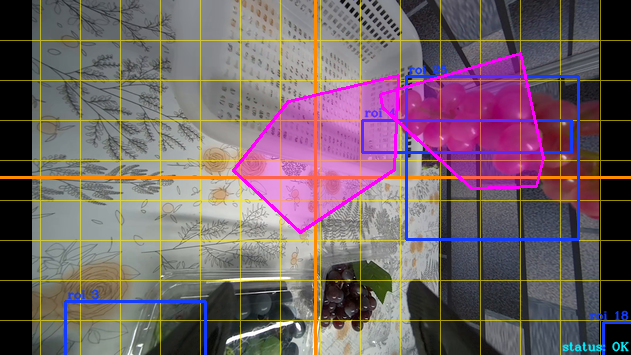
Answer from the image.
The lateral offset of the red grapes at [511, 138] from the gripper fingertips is 11 cm to the right.
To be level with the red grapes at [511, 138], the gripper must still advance 5 cm.
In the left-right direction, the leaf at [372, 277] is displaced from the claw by 9 cm to the right.
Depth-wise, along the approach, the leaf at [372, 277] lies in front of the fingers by 16 cm.
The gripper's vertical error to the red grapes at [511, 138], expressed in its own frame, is 5 cm up.
